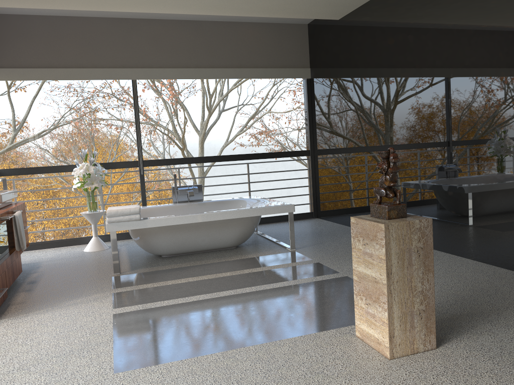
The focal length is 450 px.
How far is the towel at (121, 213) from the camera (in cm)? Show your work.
Opposite edges: (106, 215), (140, 212)
Physical span ≈ 33.9 cm
Apparent span = √((140 − 106)² + (215 − 212)²) = 34 px
Depth = focal length × physical span / apparent span = 450 × 33.9 / 34 = 448.7 cm
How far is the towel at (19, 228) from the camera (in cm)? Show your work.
Opposite edges: (18, 210), (23, 251)
Physical span ≈ 38.1 cm
Apparent span = √((23 − 18)² + (251 − 210)²) = 41 px
Depth = focal length × physical span / apparent span = 450 × 38.1 / 41 = 418.2 cm
